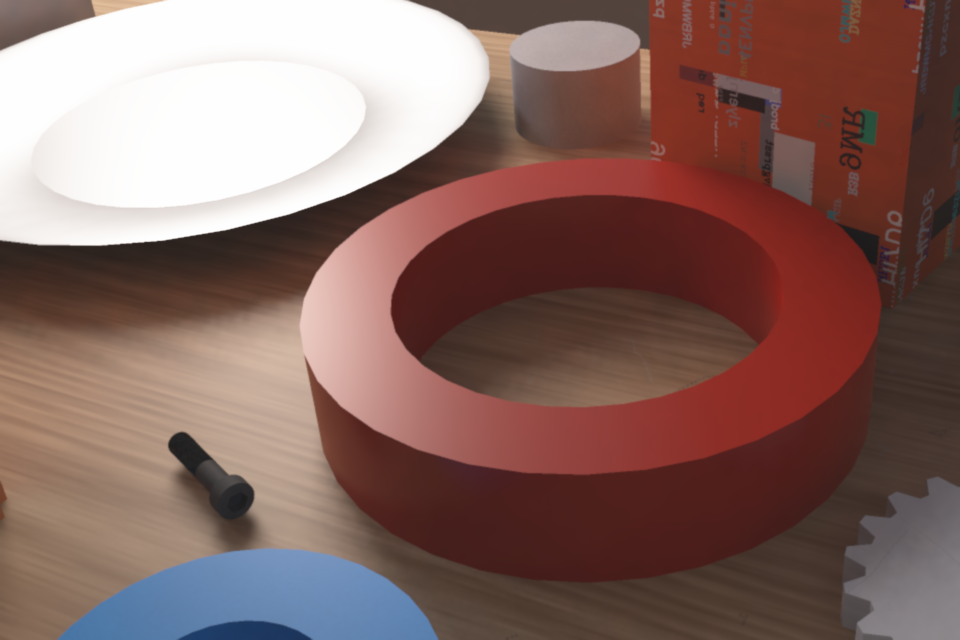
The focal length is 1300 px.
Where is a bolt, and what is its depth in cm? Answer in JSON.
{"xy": [213, 477], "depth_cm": 24.3}
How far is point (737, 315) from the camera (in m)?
0.279
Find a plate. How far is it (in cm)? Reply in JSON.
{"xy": [221, 113], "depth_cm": 38.9}
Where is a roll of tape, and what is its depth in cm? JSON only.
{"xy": [605, 461], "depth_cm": 21.0}
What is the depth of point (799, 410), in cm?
21.6
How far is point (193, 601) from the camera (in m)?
0.198
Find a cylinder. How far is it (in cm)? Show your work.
Position in the image: (576, 84)
Edges: (512, 87), (640, 82)
Span in pixels = √((640 - 512)² + (87 - 82)²) = 128 px
Physical span ≈ 3.5 cm
Distance = focal length · physical span / span in pixels = 1300 · 3.5 / 128 = 35.5 cm
